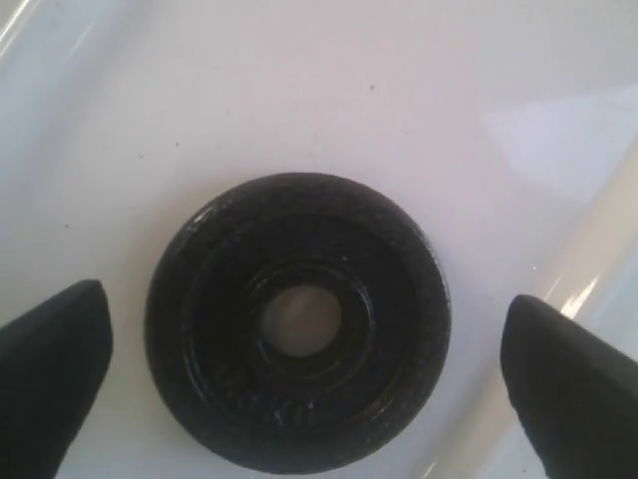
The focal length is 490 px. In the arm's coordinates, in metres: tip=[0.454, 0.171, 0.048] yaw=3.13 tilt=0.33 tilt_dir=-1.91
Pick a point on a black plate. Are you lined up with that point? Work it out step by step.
Black plate: pixel (297, 321)
Spot straight below the gripper: (304, 318)
Error right in the image ≈ -0.002 m
Error up in the image ≈ -0.001 m
Image right, in the arm's axes = (cos(yaw), sin(yaw)) = (cos(3.13), sin(3.13)) = (-1.000, 0.012)
Image up, in the arm's axes = (-sin(yaw), cos(yaw)) = (-0.012, -1.000)
Move = error right · image right + error up · image up = -0.002 · (-1.000, 0.012) + (-0.001) · (-0.012, -1.000) = (0.002, 0.001) m
Target = tip + move = (0.454, 0.171) + (0.002, 0.001) = (0.456, 0.172) m
Distance to move = √(0.002² + 0.001²) = 0.002 m
Lined up (within 0.02 m)? 0.002 < 0.02, so yes
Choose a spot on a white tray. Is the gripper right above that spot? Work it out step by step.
White tray: pixel (478, 90)
Spot straight below the gripper: (304, 318)
Error right in the image ≈ 0.054 m
Error up in the image ≈ 0.072 m
Image right, in the arm's axes = (cos(yaw), sin(yaw)) = (cos(3.13), sin(3.13)) = (-1.000, 0.012)
Image up, in the arm's axes = (-sin(yaw), cos(yaw)) = (-0.012, -1.000)
Move = error right · image right + error up · image up = 0.054 · (-1.000, 0.012) + 0.072 · (-0.012, -1.000) = (-0.055, -0.071) m
Target = tip + move = (0.454, 0.171) + (-0.055, -0.071) = (0.399, 0.100) m
Distance to move = √((-0.055)² + (-0.071)²) = 0.090 m
Lined up (within 0.02 m)? 0.090 ≥ 0.02, so no
